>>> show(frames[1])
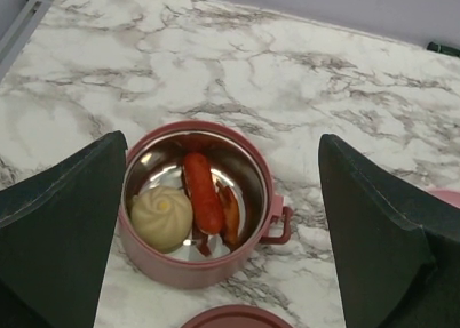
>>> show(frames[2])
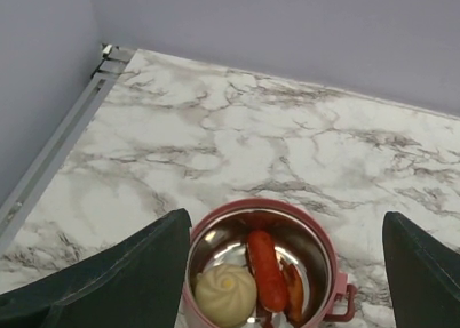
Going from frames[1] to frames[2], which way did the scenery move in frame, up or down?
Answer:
Down
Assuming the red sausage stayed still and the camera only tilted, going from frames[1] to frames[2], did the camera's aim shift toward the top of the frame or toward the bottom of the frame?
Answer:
Toward the top of the frame
